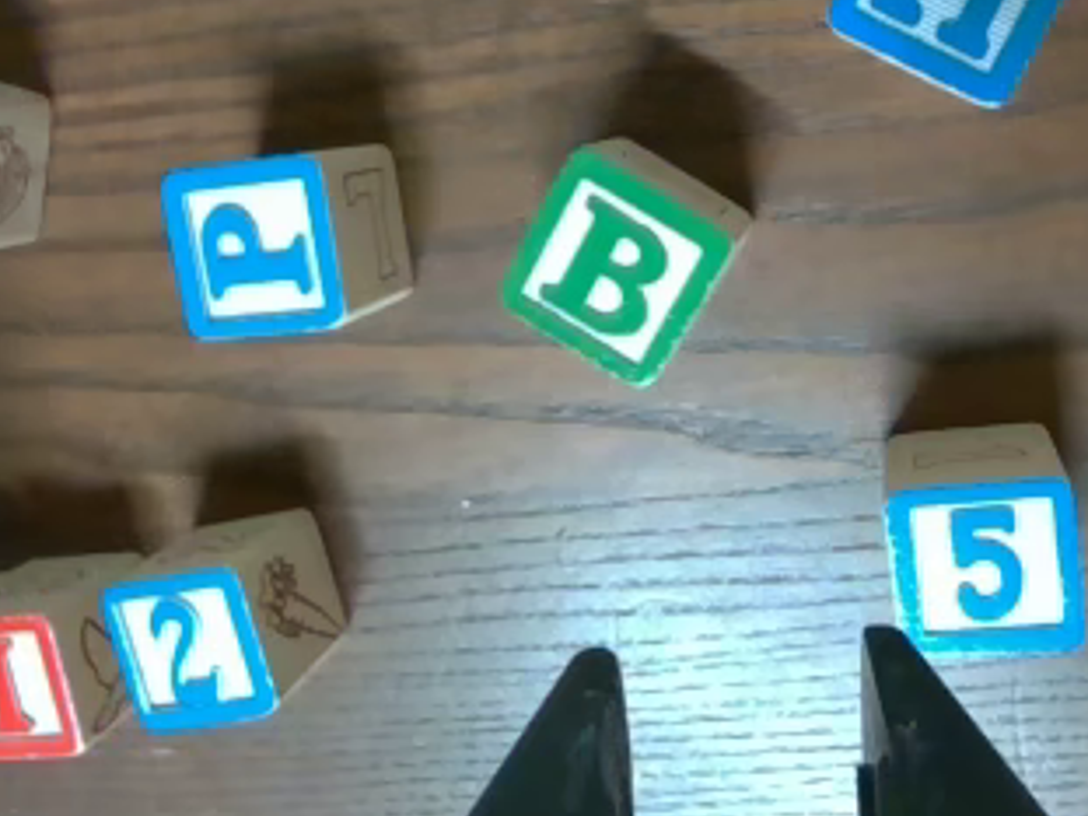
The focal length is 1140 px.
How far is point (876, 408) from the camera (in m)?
0.213
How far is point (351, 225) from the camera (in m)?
0.196
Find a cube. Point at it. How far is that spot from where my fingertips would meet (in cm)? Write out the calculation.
Where the fingertips would meet: pixel (707, 735), depth ≈ 9.5 cm
Cube: pixel (631, 246), depth ≈ 18.3 cm
Forward = object depth - fingertip depth = 18.3 - 9.5 = 8.8 cm
Right of the fingertips ≈ -1.2 cm
Down from the fingertips ≈ -4.6 cm
Distance = sqrt(forward^2 + right^2 + down^2) = sqrt(8.8^2 + (-1.2)^2 + (-4.6)^2) = 10.0 cm
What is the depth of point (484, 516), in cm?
22.9
